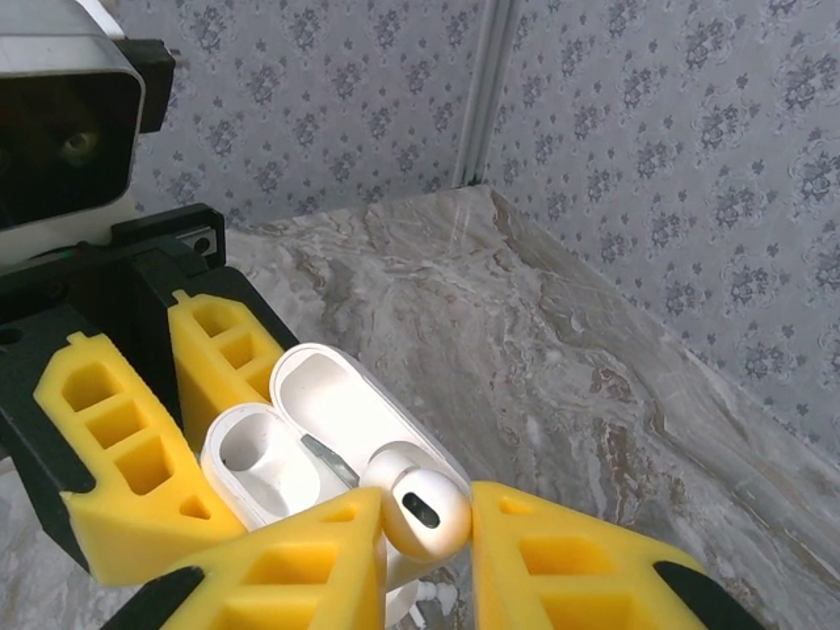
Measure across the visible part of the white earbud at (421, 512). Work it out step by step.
Real size ~ 2.2 cm
Endpoints: (370, 460), (458, 549)
Size in the image = sqrt((458 - 370)**2 + (549 - 460)**2) = 125 px
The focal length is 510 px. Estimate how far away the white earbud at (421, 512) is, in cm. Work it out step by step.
Distance from the camera = focal length * real size / size in the image = 510 * 2.2 / 125 = 9.0 cm
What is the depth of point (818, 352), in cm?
51.6
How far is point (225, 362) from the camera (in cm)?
13.4
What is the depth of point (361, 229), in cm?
72.1
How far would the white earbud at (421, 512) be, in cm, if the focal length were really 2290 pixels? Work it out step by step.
Distance from the camera = focal length * real size / size in the image = 2290 * 2.2 / 125 = 40.3 cm
